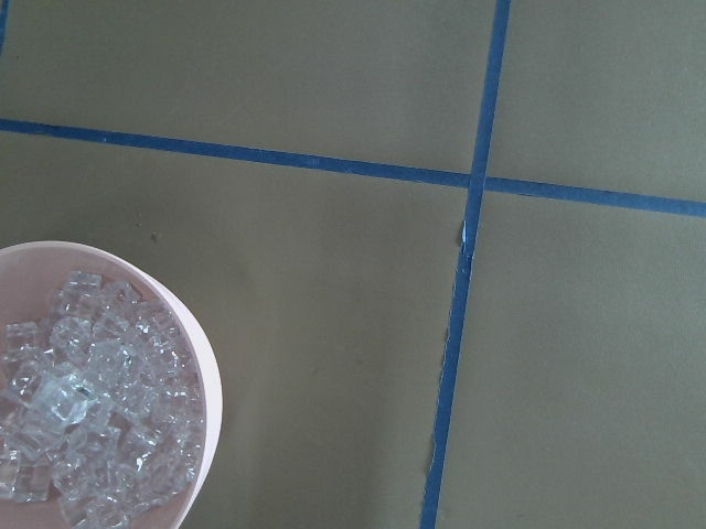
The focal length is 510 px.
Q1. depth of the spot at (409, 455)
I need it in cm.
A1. Around 35.5 cm.

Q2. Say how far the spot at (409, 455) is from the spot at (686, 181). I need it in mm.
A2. Around 270 mm.

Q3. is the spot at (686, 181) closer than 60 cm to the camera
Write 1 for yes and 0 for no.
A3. 1

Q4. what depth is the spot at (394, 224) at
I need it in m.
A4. Around 0.371 m.

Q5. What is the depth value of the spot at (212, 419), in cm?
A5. Around 29.7 cm.

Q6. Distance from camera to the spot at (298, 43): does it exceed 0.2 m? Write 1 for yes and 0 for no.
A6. 1

